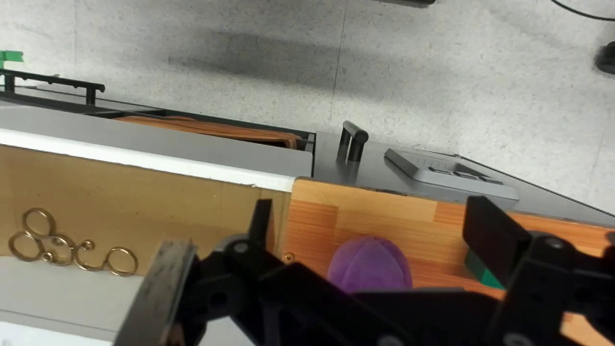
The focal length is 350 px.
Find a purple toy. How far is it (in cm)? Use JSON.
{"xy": [370, 264], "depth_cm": 25.0}
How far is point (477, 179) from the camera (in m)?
0.418
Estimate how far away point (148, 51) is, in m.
0.847
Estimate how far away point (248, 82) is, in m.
0.853
